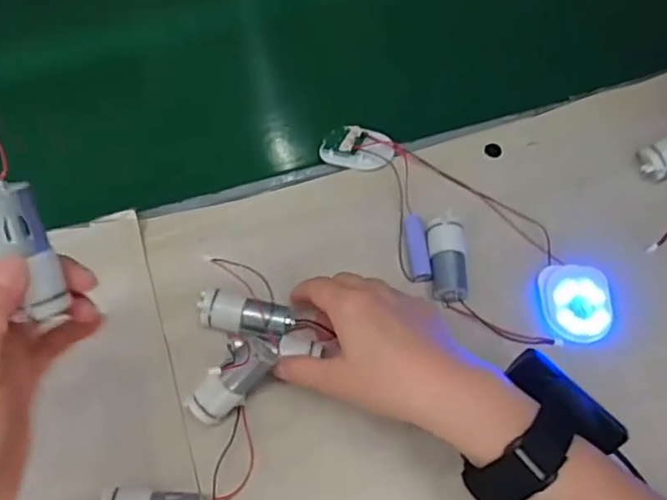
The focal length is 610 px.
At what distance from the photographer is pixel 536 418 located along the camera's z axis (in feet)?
1.050

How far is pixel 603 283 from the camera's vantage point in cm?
43.9

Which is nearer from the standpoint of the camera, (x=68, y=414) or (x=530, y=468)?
(x=530, y=468)

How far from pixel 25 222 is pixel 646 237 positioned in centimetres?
43.0

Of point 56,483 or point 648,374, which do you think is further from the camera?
point 648,374

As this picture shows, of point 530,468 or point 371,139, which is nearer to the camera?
point 530,468

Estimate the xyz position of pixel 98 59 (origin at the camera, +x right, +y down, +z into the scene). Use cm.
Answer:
(-29.9, -24.2, 76.6)

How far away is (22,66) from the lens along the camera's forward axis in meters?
0.747

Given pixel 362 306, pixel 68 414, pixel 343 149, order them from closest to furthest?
pixel 362 306
pixel 68 414
pixel 343 149

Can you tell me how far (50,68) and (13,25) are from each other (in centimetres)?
6.1

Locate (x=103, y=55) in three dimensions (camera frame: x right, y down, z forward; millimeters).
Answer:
(-291, -246, 766)

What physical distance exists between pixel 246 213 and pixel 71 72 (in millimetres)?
444

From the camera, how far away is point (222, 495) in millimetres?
369

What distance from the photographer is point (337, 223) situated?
1.537 feet

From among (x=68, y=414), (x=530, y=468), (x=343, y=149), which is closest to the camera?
(x=530, y=468)

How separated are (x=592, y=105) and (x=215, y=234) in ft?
1.077

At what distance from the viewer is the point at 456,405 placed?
0.322 m

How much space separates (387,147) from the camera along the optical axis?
1.643 feet

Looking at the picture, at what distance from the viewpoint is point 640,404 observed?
1.354ft

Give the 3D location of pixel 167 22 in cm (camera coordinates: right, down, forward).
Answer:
(-20.7, -28.3, 75.8)

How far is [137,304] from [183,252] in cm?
5.1

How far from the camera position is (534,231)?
461mm

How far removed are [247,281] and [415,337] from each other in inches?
4.50
